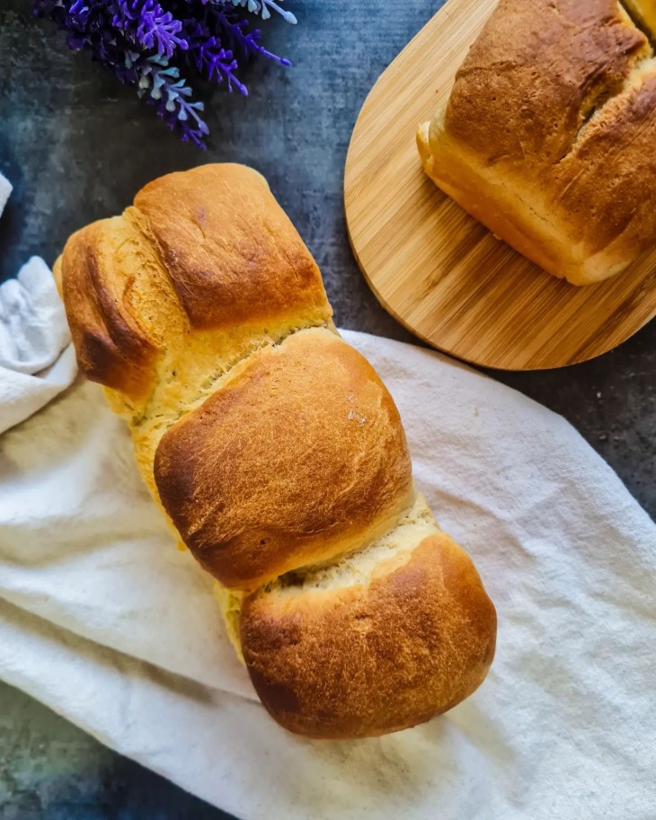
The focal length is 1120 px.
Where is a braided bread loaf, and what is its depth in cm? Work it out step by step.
Position in the image: (276, 456)
Endpoints: (137, 196), (420, 721)
Apparent size = √((420 - 137)² + (721 - 196)²) = 596 px
Physical size ≈ 23.5 cm
Distance = focal length × physical size / apparent size = 1120 × 23.5 / 596 = 44.2 cm
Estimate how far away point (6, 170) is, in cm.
53.3
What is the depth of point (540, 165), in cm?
44.4
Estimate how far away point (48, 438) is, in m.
0.52
